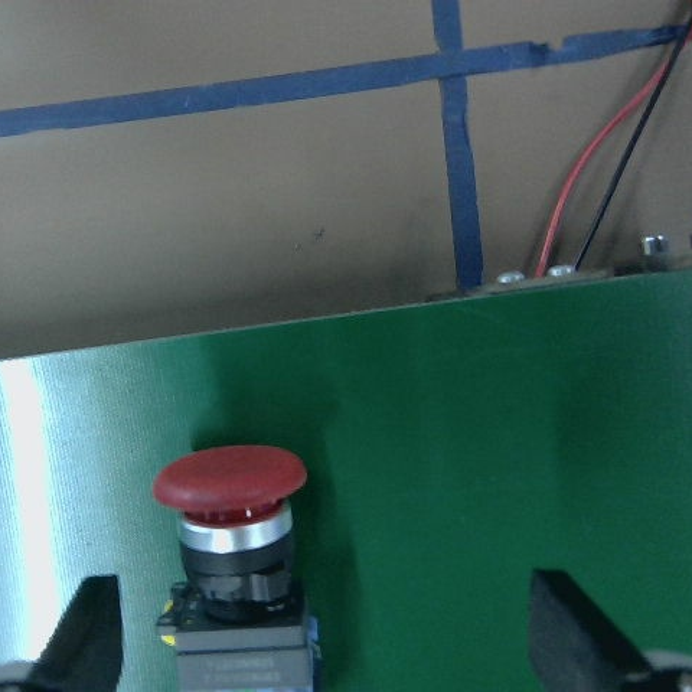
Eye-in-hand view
how much to nudge the hand left or right for the red-capped button located at column 244, row 476
(Unit: cm)
1.9 cm to the left
How big a vertical shift, in the gripper frame, aims the gripper at the red-capped button located at column 244, row 476 (cm)?
2.2 cm up
How much more forward travel do the fingers need to be level with the red-capped button located at column 244, row 476 (cm)?
1.7 cm
